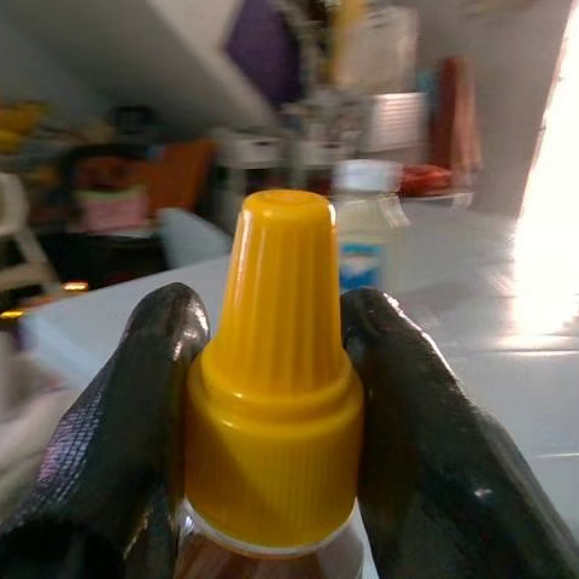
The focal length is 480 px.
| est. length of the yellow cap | 52mm. |
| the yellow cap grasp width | 25mm. |
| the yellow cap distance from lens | 65mm. |
